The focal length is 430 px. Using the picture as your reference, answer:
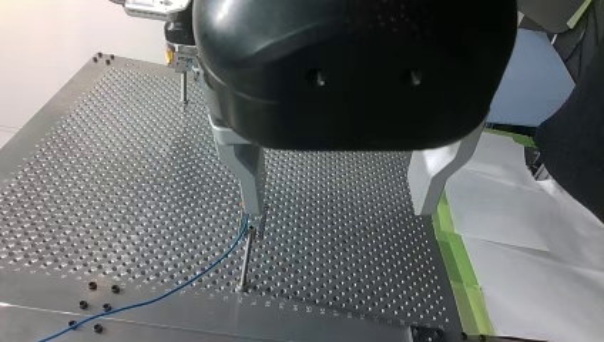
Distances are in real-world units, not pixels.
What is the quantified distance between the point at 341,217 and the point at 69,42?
4.202 feet

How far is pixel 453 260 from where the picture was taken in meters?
0.756

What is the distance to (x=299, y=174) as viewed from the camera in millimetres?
861

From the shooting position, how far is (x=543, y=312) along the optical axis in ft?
2.308

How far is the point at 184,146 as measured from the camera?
33.89 inches

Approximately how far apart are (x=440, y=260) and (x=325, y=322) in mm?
257

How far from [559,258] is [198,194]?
2.220 ft

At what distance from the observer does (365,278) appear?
2.252 ft

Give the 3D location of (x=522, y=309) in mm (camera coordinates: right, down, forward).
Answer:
(346, 202, 700)

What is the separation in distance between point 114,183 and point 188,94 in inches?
13.52

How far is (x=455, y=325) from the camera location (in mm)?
651

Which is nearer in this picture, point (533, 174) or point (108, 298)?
point (108, 298)

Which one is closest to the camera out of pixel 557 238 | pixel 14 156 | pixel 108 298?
pixel 108 298

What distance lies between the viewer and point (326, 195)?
825 millimetres

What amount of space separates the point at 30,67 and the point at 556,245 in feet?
5.795

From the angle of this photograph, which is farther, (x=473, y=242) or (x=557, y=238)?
(x=557, y=238)

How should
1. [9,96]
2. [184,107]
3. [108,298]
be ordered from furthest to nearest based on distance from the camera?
1. [9,96]
2. [184,107]
3. [108,298]

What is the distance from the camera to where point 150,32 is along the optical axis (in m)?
1.468

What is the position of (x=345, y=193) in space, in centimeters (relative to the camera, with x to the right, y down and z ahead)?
(7.5, 1.7, 84.3)

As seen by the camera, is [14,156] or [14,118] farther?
[14,118]

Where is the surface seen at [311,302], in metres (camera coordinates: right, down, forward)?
(0.006, 0.173, 0.632)

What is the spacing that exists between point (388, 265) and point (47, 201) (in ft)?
1.819

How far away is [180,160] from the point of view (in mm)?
825
